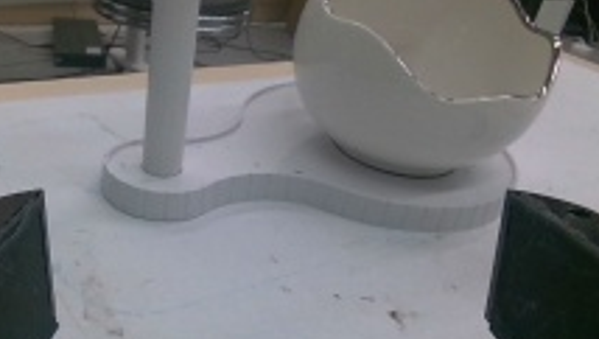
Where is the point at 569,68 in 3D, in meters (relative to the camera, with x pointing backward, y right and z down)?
(-0.673, 0.272, -0.101)

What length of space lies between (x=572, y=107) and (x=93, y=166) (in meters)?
0.423

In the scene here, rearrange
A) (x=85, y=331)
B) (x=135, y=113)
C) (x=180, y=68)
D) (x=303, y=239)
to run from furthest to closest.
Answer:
1. (x=135, y=113)
2. (x=303, y=239)
3. (x=180, y=68)
4. (x=85, y=331)

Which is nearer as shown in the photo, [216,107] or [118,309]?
[118,309]

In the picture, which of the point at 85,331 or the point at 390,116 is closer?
the point at 85,331

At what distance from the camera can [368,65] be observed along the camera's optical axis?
294mm

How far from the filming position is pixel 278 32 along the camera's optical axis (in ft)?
9.316

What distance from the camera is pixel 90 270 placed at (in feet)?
0.781

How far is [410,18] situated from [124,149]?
0.624 feet

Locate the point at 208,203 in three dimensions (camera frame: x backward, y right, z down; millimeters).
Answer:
(-294, -45, 17)

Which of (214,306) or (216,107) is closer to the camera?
(214,306)

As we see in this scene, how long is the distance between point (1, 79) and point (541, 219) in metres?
2.071

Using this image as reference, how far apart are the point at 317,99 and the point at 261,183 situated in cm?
5.3

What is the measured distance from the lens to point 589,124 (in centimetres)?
52.7

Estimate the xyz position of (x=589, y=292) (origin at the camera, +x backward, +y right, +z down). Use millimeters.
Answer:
(-86, 38, 17)

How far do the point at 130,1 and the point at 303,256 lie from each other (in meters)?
0.895

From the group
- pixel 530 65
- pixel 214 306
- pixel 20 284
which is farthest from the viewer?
pixel 530 65

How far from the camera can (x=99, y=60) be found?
2075 millimetres

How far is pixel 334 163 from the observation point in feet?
1.107

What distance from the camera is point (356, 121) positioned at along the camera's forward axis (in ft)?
1.027

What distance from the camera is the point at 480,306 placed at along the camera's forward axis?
0.274m

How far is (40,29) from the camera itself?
2299 millimetres

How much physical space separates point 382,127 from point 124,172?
128 millimetres
